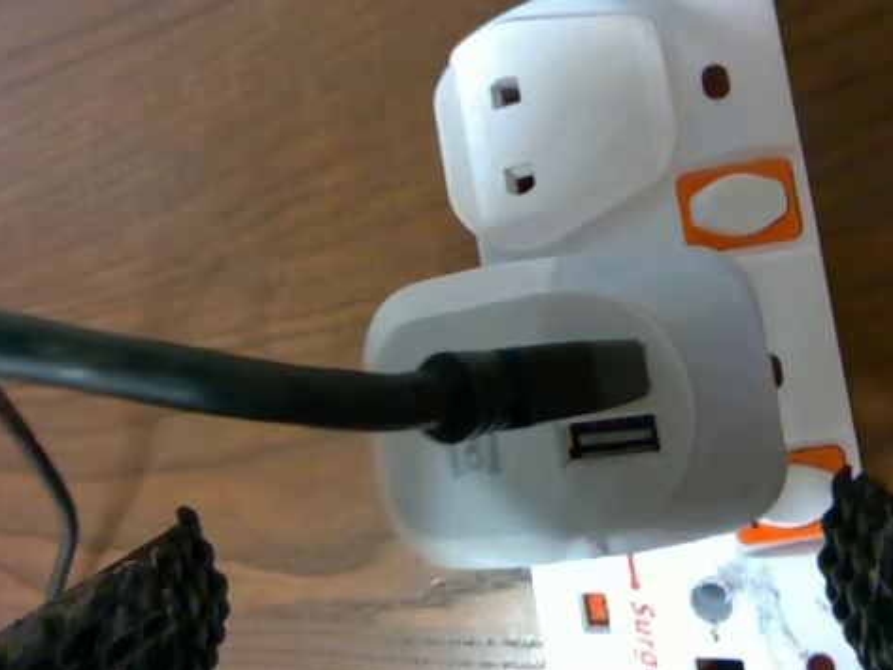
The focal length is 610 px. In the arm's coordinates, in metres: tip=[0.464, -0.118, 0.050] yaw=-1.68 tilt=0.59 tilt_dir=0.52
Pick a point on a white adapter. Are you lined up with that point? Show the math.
White adapter: pixel (650, 474)
Going straight down, the gripper lands at: (499, 562)
Gap right in the picture ≈ 0.022 m
Gap up in the picture ≈ 0.016 m
Picture right, in the arm's axes = (cos(yaw), sin(yaw)) = (cos(-1.68), sin(-1.68)) = (-0.109, -0.994)
Picture up, in the arm's axes = (-sin(yaw), cos(yaw)) = (0.994, -0.109)
Move = gap right × picture right + gap up × picture up = 0.022 × (-0.109, -0.994) + 0.016 × (0.994, -0.109) = (0.014, -0.024) m
Target = tip + move = (0.464, -0.118) + (0.014, -0.024) = (0.478, -0.142) m
Length of the move = √(0.014² + (-0.024)²) = 0.028 m
Lined up (within 0.02 m)? 0.028 ≥ 0.02, so no
